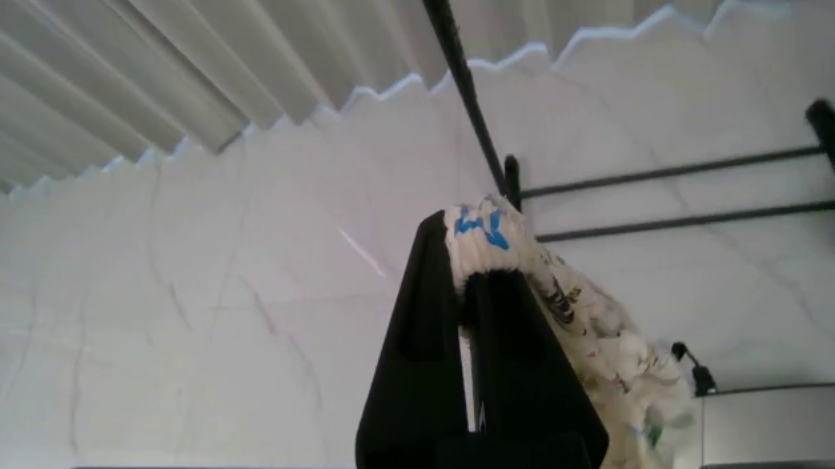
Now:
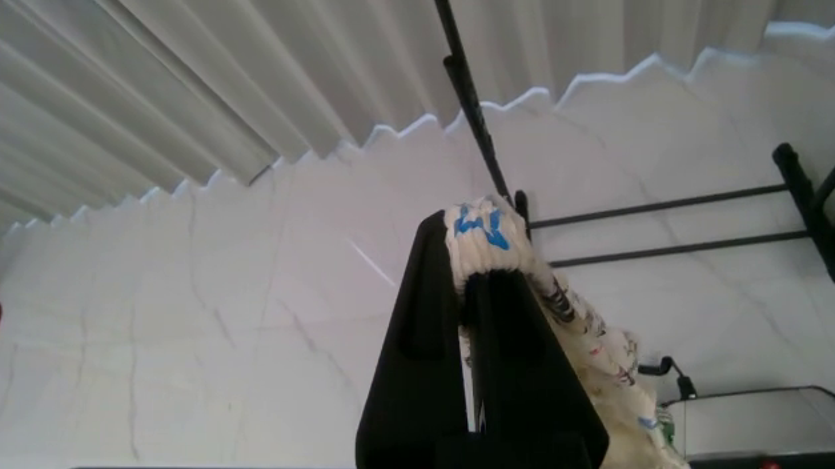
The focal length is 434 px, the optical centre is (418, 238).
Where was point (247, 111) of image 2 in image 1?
[210, 67]
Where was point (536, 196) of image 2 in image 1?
[528, 162]
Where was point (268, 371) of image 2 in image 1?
[223, 354]
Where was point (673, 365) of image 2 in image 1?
[686, 353]
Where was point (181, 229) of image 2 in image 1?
[144, 201]
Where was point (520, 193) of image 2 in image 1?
[510, 159]
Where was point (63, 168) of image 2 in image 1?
[15, 132]
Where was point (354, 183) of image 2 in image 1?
[330, 150]
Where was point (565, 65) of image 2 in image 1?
[566, 18]
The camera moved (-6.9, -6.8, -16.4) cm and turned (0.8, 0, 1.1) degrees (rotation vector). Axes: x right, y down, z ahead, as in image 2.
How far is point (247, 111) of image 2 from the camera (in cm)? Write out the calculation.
In image 1: (210, 67)
Lens distortion: small
Without the rotation = (210, 67) rotated by (-0.8, 0, -1.1) degrees = (208, 78)
Disparity in x = 208 - 247 = -39 px
Pixels from centre = 208 - 418 = -210 px
Depth = (focal length * move right - pixels from centre * move ahead) / disparity = (434 * (-6.9) - (-210) * (-16.4)) / (-39) = (-2994.6 - 3444) / (-39) = -6438.6 / (-39) = 165.1 cm
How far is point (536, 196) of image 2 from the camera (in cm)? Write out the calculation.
In image 1: (528, 162)
Lens distortion: small
Without the rotation = (528, 162) rotated by (-0.8, 0, -1.1) degrees = (526, 166)
Disparity in y = 166 - 196 = -30 px
Pixels from centre = 166 - 238 = -72 px
Depth = (focal length * move down - pixels from centre * move ahead) / disparity = (434 * (-6.8) - (-72) * (-16.4)) / (-30) = (-2951.2 - 1180.8) / (-30) = -4132 / (-30) = 137.7 cm
